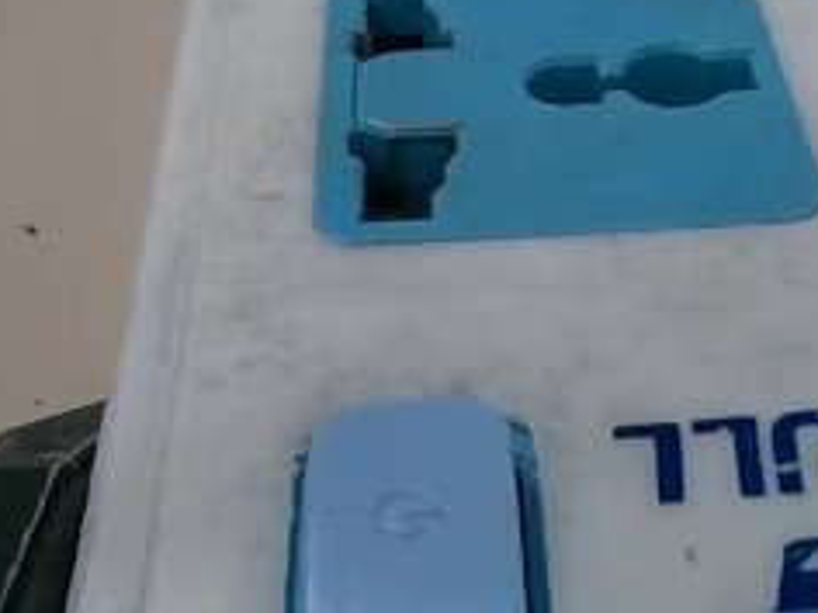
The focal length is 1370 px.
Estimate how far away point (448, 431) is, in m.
0.068
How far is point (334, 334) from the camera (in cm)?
7.7
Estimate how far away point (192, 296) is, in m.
0.080
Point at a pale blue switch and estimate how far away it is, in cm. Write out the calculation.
Pixel: (414, 604)
Edge pixels: (298, 574), (522, 561)
Apparent size = sqrt((522 - 298)^2 + (574 - 561)^2) = 224 px
Physical size ≈ 1.0 cm
Distance = focal length * physical size / apparent size = 1370 * 1.0 / 224 = 6.1 cm
